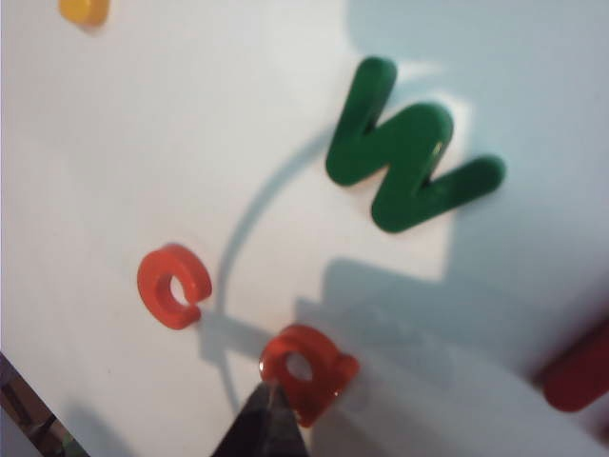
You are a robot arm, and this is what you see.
the surface at <412, 413> vs the surface at <162, 358> nearer ... The surface at <412, 413>.
the surface at <303, 386> depth (from camera) ... 106 millimetres.
the surface at <593, 332> → the surface at <353, 402> length ... 55 millimetres.
distant one of the surface at <310, 303>, the surface at <593, 332> ... The surface at <310, 303>.
the surface at <353, 402> distance from viewpoint ... 105 millimetres.
camera depth of the surface at <528, 399> ... 83 millimetres.
straight-line distance the surface at <412, 413> to the surface at <162, 358> ... 82 millimetres.
